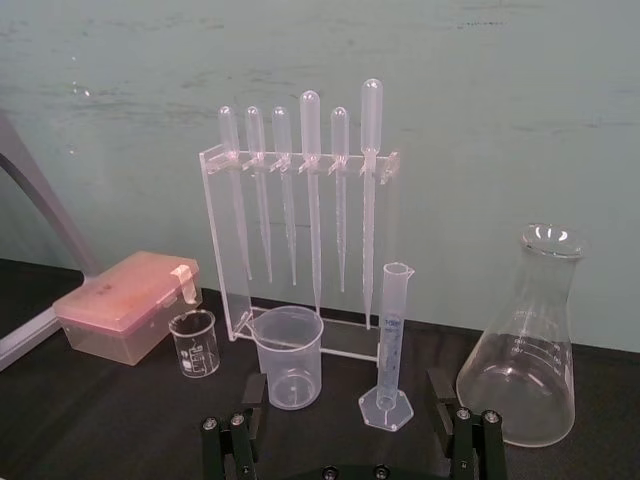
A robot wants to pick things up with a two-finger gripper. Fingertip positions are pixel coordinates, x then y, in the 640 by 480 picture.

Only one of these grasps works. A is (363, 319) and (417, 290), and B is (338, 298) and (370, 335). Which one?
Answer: A

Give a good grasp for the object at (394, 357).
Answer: [[378, 289], [408, 326]]

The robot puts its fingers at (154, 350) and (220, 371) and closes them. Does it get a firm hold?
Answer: Yes

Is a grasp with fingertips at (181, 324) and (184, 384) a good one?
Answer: Yes

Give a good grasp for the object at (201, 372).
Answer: [[163, 348], [224, 357]]

